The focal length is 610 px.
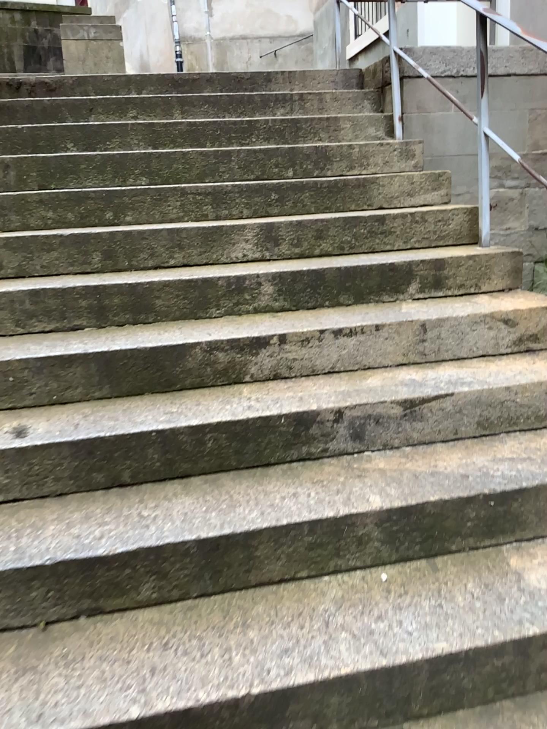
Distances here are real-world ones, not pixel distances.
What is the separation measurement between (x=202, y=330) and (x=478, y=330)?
98cm

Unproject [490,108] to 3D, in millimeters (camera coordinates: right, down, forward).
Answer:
(1314, -1499, 3684)

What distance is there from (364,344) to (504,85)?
2.44 meters

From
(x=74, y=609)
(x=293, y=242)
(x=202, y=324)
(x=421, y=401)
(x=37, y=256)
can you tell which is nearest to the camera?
(x=74, y=609)

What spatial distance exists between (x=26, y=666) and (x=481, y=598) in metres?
1.04

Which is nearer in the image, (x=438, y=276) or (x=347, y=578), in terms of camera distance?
(x=347, y=578)

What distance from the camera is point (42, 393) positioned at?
74.6 inches

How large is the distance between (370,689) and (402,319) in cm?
121

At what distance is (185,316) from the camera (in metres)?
2.25

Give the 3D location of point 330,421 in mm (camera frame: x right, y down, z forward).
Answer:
(173, 193, 1812)

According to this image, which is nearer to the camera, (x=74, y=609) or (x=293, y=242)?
(x=74, y=609)

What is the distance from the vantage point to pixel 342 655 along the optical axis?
1290 mm

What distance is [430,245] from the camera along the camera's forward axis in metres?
2.81

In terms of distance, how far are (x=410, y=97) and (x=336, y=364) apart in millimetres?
2177

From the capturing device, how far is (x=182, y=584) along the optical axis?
1485mm

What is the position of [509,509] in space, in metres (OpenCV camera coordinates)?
(0.63, 0.41, 1.63)

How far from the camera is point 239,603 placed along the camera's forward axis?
1479 millimetres

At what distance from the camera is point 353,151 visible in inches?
131

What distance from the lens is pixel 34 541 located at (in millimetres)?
1470

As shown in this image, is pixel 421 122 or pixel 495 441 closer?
pixel 495 441

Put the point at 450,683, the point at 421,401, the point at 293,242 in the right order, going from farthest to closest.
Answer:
the point at 293,242
the point at 421,401
the point at 450,683

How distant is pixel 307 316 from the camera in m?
2.15

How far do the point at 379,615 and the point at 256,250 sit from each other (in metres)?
1.59
